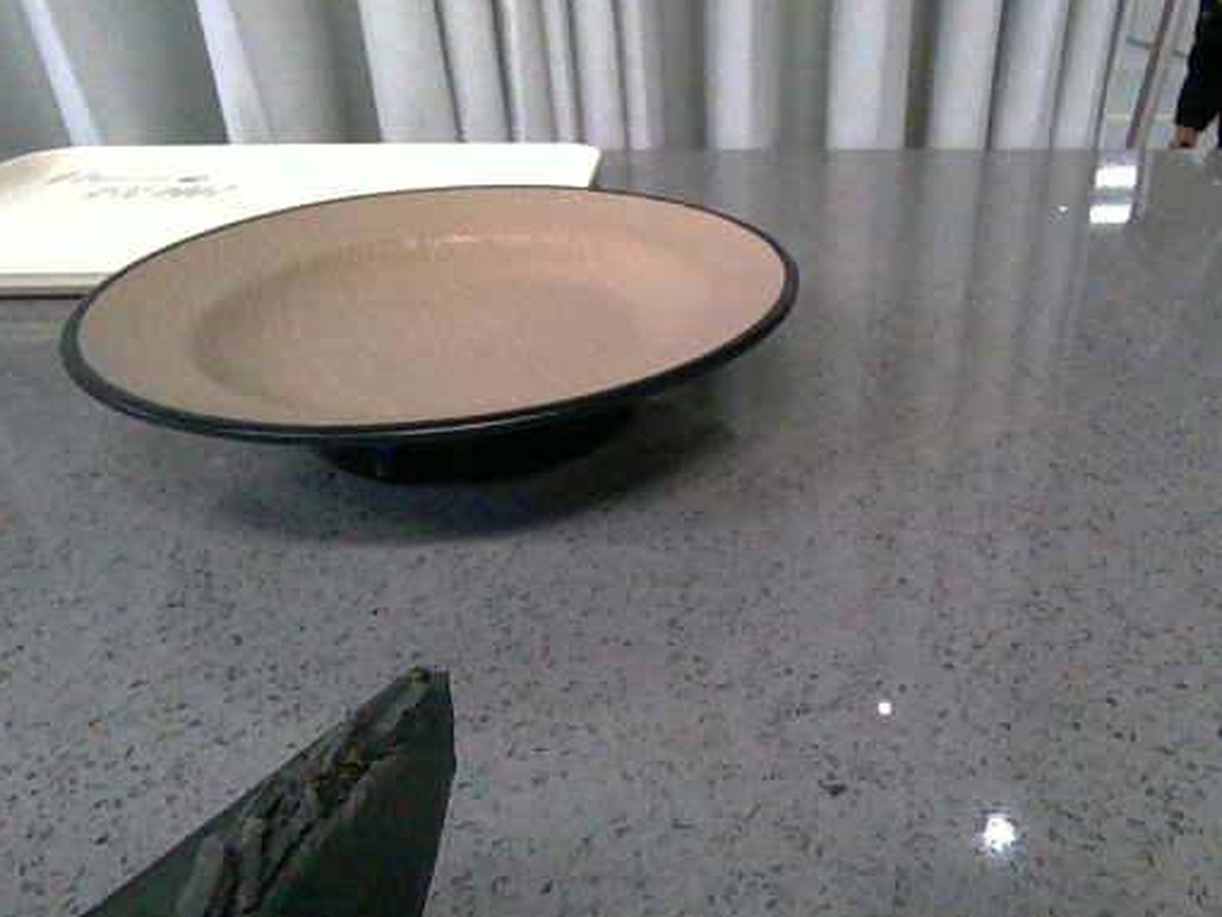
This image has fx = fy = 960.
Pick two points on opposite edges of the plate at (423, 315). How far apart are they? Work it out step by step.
Real size ~ 21.3 cm
Edges: (64, 340), (795, 288)
Apparent size = sqrt((795 - 64)**2 + (340 - 288)**2) = 733 px
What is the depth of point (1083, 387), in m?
0.36
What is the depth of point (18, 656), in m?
0.22
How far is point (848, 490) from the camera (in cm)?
29.1
